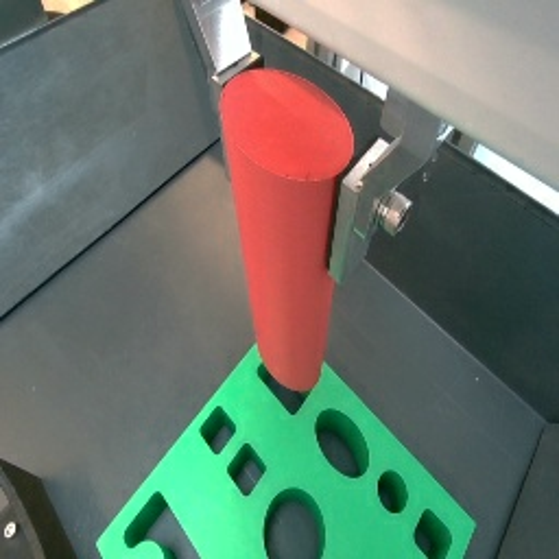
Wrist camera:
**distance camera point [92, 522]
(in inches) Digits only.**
13.2

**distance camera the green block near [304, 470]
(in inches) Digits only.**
12.2

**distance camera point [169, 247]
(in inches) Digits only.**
19.0

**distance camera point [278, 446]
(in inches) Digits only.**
12.6

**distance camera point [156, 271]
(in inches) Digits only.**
18.3

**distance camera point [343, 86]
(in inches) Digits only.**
14.9

